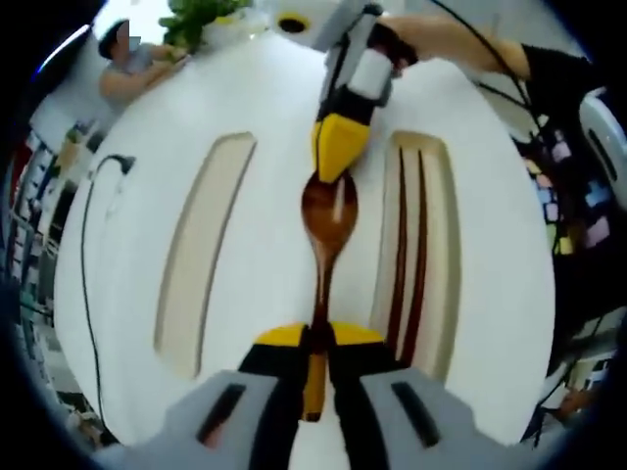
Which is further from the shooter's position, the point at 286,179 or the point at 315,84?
the point at 315,84

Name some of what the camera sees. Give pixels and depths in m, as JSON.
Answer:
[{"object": "white table", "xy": [265, 97], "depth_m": 0.225}]

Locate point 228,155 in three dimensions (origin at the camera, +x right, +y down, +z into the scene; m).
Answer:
(-0.095, -0.081, 0.188)

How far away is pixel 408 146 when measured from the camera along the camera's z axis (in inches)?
6.23

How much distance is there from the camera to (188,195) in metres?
0.172

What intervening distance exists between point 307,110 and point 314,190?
12.1 cm

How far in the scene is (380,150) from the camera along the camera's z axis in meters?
0.166

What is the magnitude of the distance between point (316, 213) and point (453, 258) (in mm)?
104

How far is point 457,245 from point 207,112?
35.3 centimetres

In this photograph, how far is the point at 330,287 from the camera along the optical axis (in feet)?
0.427

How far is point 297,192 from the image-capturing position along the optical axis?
0.524ft

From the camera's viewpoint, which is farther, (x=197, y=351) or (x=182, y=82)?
(x=182, y=82)

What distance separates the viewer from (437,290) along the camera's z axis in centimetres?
11.8

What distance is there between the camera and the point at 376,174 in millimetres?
157

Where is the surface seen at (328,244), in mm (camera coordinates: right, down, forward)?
(6, 7, 133)

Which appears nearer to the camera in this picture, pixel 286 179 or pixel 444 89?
pixel 286 179

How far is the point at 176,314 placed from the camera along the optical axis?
5.26 inches

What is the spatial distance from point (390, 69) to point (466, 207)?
0.398 ft
